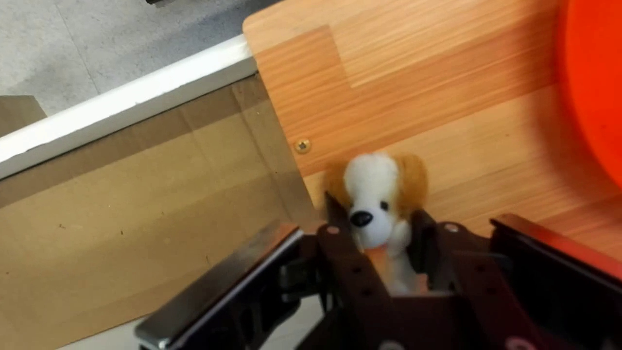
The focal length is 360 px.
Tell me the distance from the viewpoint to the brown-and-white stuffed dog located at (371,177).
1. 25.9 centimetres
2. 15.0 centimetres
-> 2
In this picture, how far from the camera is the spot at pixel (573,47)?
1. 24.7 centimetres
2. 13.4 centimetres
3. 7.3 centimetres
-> 2
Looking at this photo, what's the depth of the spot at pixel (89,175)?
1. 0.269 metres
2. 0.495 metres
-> 1
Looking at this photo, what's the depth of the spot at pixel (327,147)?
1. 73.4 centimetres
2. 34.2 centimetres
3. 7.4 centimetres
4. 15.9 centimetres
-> 4
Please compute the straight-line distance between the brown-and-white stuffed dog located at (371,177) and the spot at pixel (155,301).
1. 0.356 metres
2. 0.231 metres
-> 2
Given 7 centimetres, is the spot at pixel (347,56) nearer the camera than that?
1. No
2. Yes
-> 1
